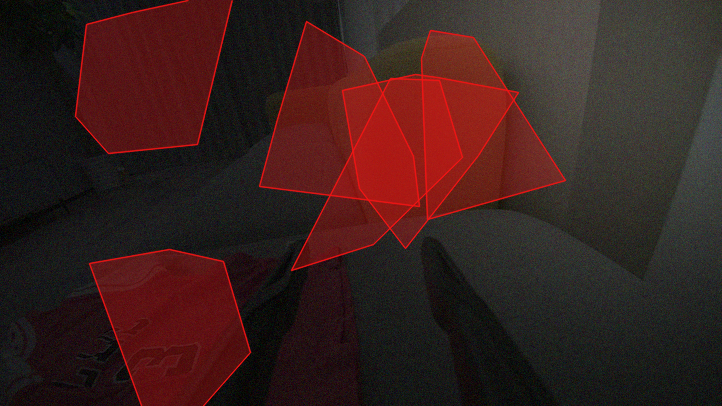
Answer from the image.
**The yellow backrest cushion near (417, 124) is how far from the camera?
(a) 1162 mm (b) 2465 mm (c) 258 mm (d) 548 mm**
d

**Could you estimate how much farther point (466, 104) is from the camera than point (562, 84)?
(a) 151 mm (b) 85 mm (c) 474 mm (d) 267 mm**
b

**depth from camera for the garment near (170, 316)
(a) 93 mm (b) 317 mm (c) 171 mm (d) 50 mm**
b

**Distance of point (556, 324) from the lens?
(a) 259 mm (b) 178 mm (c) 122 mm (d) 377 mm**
a

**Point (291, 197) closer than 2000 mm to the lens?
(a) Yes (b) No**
a

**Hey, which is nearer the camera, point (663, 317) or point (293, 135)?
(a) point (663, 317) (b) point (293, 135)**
a

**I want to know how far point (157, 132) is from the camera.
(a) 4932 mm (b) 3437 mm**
b

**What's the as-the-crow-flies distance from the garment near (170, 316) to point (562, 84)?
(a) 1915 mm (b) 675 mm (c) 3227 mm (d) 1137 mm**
b

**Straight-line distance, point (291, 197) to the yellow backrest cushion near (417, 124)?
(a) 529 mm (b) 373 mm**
b

